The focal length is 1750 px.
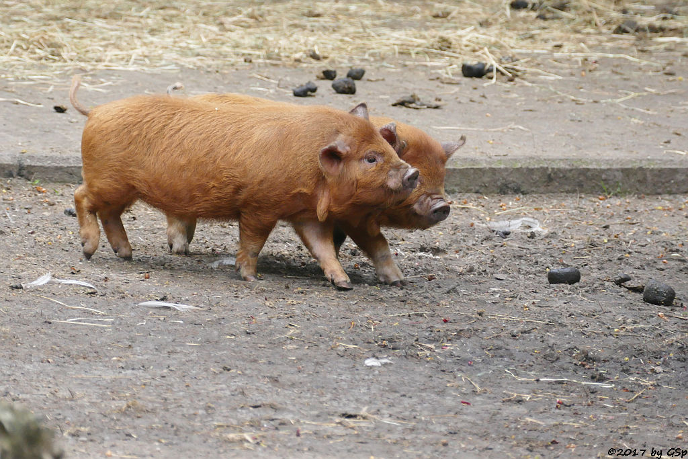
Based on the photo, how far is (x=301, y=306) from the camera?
29.6 ft

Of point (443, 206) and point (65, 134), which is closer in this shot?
point (443, 206)

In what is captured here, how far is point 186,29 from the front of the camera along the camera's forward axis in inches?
894

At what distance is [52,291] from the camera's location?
8.89m

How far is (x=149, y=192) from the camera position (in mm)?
10273

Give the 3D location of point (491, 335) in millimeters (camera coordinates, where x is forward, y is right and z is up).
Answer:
(8508, 718, -513)

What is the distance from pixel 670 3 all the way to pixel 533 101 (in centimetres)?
1075

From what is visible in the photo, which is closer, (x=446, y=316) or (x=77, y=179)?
(x=446, y=316)

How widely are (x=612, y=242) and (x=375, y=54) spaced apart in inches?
391

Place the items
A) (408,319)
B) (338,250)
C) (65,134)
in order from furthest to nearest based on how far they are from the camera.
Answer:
(65,134) → (338,250) → (408,319)

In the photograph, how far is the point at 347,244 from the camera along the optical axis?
42.5ft

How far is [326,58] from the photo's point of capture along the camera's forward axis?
20.9m

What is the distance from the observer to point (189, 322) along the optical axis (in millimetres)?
8273

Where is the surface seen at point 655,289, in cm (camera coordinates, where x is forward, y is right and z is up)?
(984, 175, -34)

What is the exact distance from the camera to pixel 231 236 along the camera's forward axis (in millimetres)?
12781

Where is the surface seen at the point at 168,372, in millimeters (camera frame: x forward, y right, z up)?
(7102, -714, -581)

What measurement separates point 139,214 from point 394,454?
296 inches

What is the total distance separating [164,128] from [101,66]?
339 inches

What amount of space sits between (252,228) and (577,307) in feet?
6.39

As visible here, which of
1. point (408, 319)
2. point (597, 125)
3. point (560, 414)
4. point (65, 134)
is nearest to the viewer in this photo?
point (560, 414)

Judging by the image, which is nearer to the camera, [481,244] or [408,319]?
[408,319]

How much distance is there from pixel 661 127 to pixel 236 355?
413 inches

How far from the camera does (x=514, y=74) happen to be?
20.6 metres
